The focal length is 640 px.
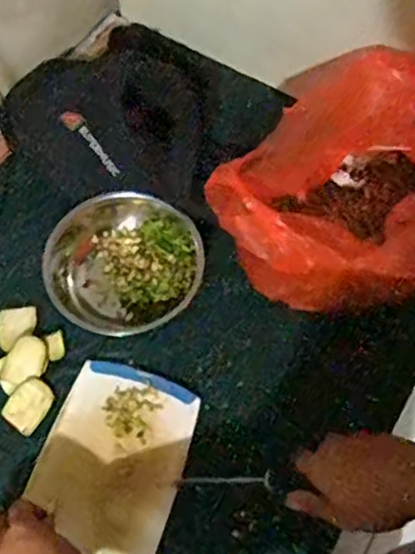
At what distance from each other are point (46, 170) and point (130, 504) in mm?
394

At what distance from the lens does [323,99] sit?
2.550 feet

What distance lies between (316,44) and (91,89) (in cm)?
32.5

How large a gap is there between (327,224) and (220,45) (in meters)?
0.46

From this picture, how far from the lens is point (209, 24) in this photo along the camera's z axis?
940 mm

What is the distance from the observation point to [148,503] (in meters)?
0.68

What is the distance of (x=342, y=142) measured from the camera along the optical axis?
776 millimetres

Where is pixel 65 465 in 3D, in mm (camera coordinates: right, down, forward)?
(-150, 197, 690)

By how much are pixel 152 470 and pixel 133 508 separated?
4.0cm

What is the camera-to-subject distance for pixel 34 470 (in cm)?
68.9

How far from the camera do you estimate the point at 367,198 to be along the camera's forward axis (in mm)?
788

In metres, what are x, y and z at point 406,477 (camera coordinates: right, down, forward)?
(0.162, 0.162, 0.543)

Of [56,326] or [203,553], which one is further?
[56,326]

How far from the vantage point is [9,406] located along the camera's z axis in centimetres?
71.3

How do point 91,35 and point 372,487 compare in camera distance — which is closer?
point 372,487

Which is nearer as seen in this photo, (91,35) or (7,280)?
(7,280)

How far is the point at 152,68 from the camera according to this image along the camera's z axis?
79.3 centimetres

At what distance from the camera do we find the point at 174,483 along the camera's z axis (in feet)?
2.25

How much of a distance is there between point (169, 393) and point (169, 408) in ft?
0.05

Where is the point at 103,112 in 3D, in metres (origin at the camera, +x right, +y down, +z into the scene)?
(-0.127, -0.202, 0.772)

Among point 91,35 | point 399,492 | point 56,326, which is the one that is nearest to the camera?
point 399,492

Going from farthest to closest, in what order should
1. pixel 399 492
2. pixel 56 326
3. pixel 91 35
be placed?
1. pixel 91 35
2. pixel 56 326
3. pixel 399 492

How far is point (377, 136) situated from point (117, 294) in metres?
0.36
